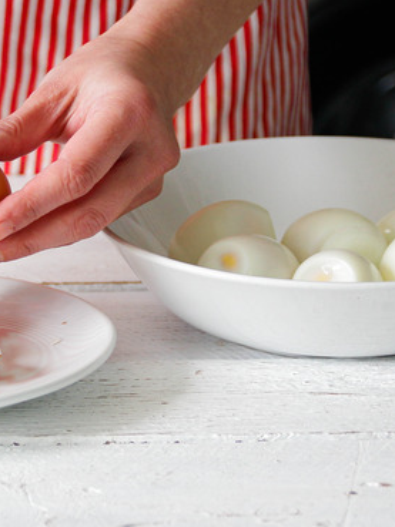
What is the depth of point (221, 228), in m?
0.82
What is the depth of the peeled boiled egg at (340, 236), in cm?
80.2
